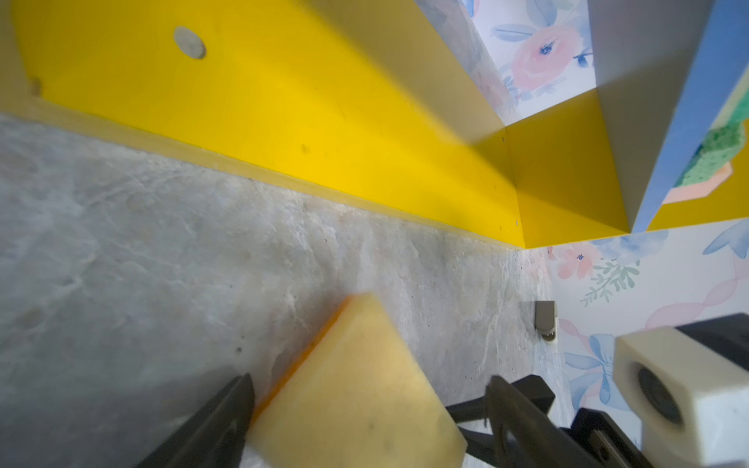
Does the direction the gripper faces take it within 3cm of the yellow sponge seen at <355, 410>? Yes
